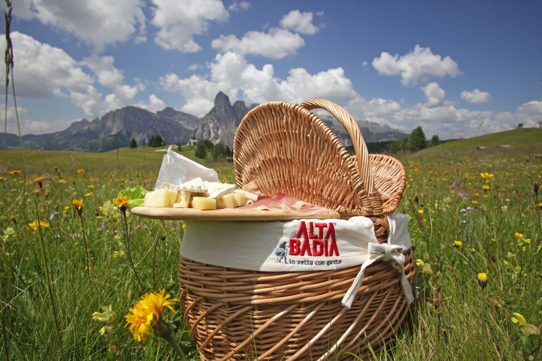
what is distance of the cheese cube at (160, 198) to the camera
about 55.4 cm
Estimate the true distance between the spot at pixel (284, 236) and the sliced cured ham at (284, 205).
about 7.9 cm
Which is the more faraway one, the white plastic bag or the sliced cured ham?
the white plastic bag
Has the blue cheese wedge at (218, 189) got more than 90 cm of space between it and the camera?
no
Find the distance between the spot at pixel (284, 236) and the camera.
about 55.5 cm
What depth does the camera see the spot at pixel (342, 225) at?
about 56.1 cm
